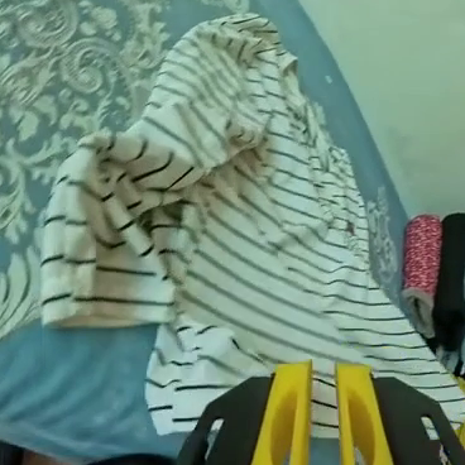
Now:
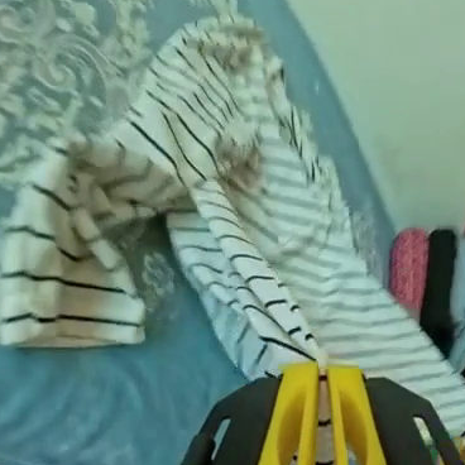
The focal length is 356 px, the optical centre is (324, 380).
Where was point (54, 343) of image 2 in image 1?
[92, 322]
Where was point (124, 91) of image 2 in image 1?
[147, 89]
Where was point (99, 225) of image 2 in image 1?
[129, 213]
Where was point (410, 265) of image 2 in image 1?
[423, 251]
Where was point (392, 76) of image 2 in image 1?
[400, 65]
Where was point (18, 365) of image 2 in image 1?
[58, 343]
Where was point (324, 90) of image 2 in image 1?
[333, 81]
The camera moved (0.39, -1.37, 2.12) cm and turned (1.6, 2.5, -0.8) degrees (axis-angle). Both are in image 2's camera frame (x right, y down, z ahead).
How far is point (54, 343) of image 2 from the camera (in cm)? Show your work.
Same point in image 1: (92, 322)
Lens distortion: too large to triangulate
Estimated depth ≈ 20.8 cm
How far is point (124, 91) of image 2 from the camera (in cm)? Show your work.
Same point in image 1: (147, 89)
Lens distortion: too large to triangulate
Estimated depth ≈ 25.5 cm
